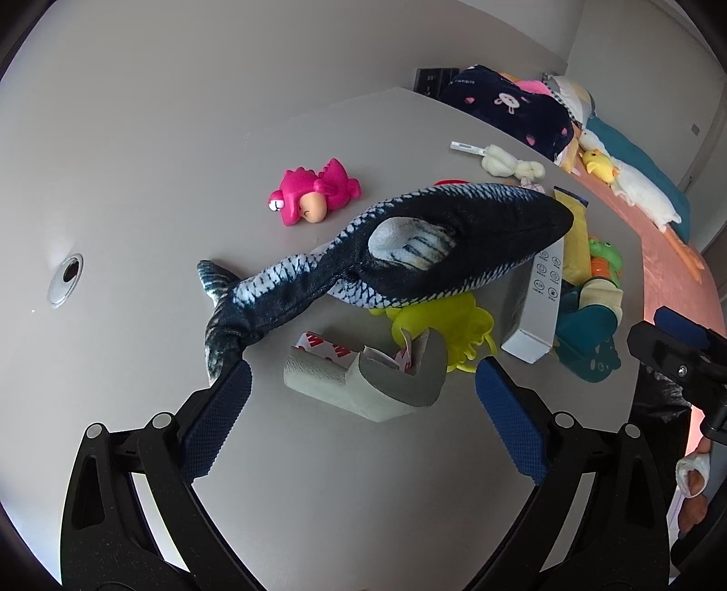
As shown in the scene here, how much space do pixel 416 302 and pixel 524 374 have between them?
0.10 m

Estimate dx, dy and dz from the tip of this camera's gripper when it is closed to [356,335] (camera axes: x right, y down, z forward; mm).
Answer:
(-4, -8, 30)

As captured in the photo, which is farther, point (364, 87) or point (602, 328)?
point (364, 87)

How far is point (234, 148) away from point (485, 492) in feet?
1.25

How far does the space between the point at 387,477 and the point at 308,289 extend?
0.10m

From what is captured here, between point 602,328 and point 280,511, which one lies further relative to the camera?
point 602,328

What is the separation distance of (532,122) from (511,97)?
6.5 centimetres

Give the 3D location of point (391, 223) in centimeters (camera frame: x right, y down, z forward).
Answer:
(1.0, -2.3, 9.7)

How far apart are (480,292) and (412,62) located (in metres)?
0.47

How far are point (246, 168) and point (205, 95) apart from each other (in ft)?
0.35

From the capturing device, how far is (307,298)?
12.9 centimetres

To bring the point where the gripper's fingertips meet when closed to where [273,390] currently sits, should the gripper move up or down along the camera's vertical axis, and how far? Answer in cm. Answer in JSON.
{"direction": "down", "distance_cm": 1.9}

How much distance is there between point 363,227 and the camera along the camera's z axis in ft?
0.39

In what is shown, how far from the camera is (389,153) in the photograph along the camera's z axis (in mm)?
271

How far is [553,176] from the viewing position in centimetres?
29.9

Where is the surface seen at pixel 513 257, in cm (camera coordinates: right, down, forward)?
(8.0, -1.7, 13.5)

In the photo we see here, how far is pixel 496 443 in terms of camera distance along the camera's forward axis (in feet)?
0.43

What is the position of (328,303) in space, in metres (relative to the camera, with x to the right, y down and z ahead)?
(-0.022, 0.008, 0.171)

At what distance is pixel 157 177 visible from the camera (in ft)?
0.75

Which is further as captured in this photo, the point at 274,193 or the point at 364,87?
the point at 364,87

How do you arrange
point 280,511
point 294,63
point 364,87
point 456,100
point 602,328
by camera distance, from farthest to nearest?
point 456,100, point 364,87, point 294,63, point 602,328, point 280,511

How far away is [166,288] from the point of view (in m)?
0.17

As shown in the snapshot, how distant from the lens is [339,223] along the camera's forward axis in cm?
20.9

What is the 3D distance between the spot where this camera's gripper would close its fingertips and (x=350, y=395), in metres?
0.02

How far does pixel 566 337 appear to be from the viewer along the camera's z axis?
165mm

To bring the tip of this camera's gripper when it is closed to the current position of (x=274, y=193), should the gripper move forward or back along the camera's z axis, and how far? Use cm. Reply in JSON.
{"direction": "forward", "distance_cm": 4.4}

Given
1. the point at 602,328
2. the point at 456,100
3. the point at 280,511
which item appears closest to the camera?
the point at 280,511
